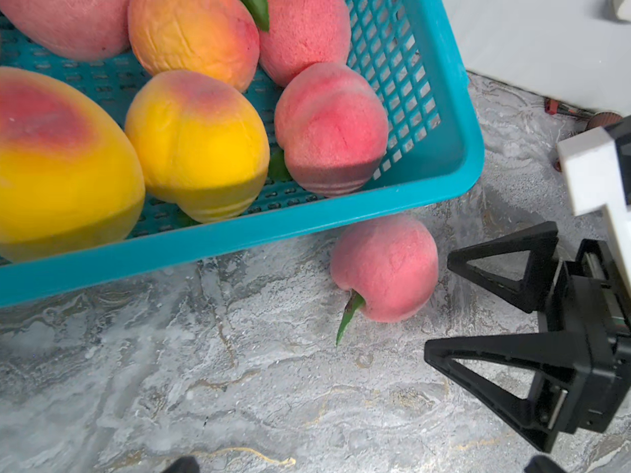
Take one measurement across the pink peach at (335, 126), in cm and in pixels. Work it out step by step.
Actual span: about 7.0 cm
Edge pixels: (282, 147), (383, 108)
Span in pixels = sqrt((383 - 282)^2 + (147 - 108)^2) = 108 px
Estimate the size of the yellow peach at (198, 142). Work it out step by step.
Actual span: about 7.2 cm
Edge pixels: (165, 200), (230, 87)
Span in pixels = sqrt((230 - 165)^2 + (200 - 87)^2) = 130 px
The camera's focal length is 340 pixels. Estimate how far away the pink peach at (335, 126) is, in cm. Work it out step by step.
Depth = focal length * actual span / span in pixels = 340 * 7.0 / 108 = 22.0 cm
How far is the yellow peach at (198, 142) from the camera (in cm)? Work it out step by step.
Depth = focal length * actual span / span in pixels = 340 * 7.2 / 130 = 18.8 cm
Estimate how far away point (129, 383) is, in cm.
21.6
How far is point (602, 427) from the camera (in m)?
0.181
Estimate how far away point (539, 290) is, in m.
0.266
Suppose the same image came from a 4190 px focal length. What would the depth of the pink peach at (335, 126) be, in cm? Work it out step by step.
Depth = focal length * actual span / span in pixels = 4190 * 7.0 / 108 = 271.6 cm
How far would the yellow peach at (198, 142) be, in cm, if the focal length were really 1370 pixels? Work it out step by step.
Depth = focal length * actual span / span in pixels = 1370 * 7.2 / 130 = 75.9 cm
